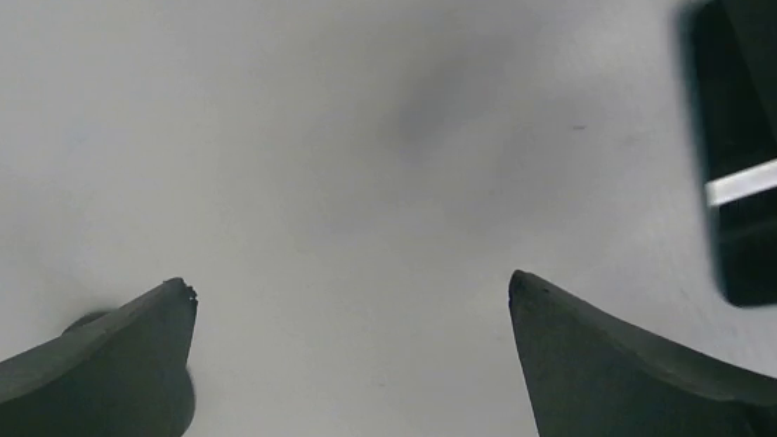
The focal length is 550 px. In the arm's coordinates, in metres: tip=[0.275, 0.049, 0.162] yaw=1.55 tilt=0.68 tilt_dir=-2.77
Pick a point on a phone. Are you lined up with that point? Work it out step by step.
Phone: at (742, 30)
Spot straight below the gripper: (438, 180)
Offset right in the image ≈ 0.126 m
Offset up in the image ≈ 0.073 m
Image right, in the arm's axes = (cos(yaw), sin(yaw)) = (cos(1.55), sin(1.55)) = (0.021, 1.000)
Image up, in the arm's axes = (-sin(yaw), cos(yaw)) = (-1.000, 0.021)
Move = offset right * image right + offset up * image up = 0.126 * (0.021, 1.000) + 0.073 * (-1.000, 0.021) = (-0.070, 0.128) m
Goal = tip + move = (0.275, 0.049) + (-0.070, 0.128) = (0.205, 0.177) m
Distance to move = sqrt((-0.070)^2 + 0.128^2) = 0.146 m
Lined up (within 0.02 m)? 0.146 >= 0.02, so no
